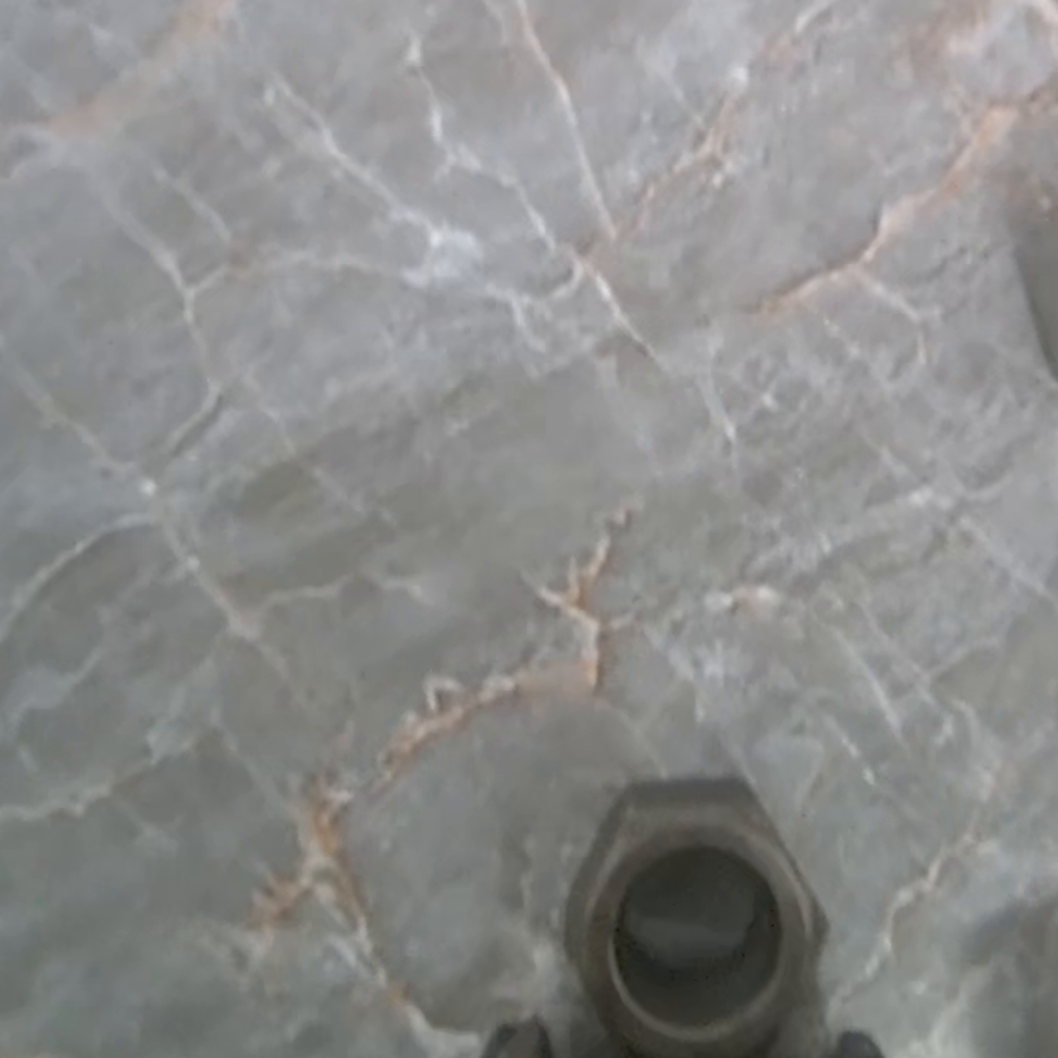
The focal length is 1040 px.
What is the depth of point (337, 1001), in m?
0.093
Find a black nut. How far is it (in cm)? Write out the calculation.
Position in the image: (700, 927)
Opposite edges: (581, 977), (797, 868)
Span in pixels = √((797 - 581)² + (977 - 868)²) = 242 px
Actual span ≈ 2.0 cm
Distance from the camera = focal length · actual span / span in pixels = 1040 · 2.0 / 242 = 8.6 cm
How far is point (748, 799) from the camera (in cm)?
9.5
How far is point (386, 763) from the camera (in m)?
0.094
